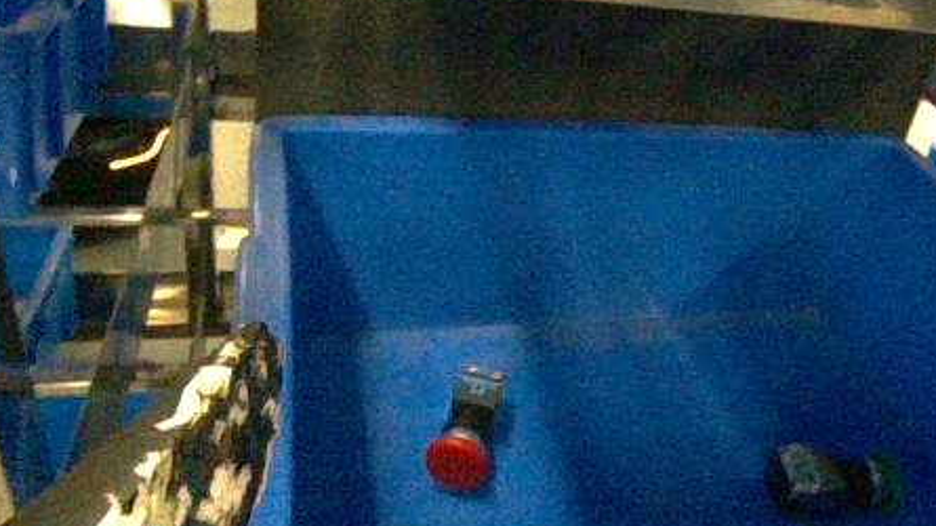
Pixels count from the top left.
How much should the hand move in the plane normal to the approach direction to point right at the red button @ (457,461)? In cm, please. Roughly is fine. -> Left: 7 centimeters / down: 33 centimeters
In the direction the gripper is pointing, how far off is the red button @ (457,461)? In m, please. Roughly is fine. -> Approx. 0.26 meters
